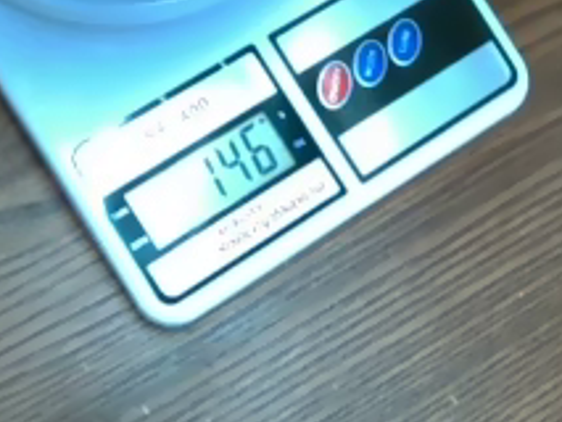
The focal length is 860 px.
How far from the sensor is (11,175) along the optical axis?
10.64 inches

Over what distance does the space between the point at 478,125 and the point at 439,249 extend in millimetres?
43

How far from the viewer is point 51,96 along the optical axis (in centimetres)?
25.7

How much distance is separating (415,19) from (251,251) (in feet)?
0.312

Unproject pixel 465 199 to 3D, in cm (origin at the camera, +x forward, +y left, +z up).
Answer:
(29.5, -6.2, 0.4)

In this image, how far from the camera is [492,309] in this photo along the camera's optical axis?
287 mm

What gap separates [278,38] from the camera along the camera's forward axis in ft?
0.898

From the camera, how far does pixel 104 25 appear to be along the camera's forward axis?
259 mm

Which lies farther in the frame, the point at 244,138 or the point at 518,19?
the point at 518,19

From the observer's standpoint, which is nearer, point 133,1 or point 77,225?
point 133,1

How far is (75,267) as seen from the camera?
0.874 feet

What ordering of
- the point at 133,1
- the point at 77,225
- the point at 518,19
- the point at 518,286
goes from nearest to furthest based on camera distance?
the point at 133,1
the point at 77,225
the point at 518,286
the point at 518,19

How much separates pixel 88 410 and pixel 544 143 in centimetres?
17.9

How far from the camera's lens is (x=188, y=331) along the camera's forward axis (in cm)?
26.8

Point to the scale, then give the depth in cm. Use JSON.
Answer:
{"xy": [415, 122], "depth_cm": 28.1}

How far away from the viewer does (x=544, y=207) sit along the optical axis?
11.78 inches

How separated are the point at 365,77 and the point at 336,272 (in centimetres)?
6.4

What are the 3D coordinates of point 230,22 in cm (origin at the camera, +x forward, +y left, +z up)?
(27.1, 1.6, 5.9)
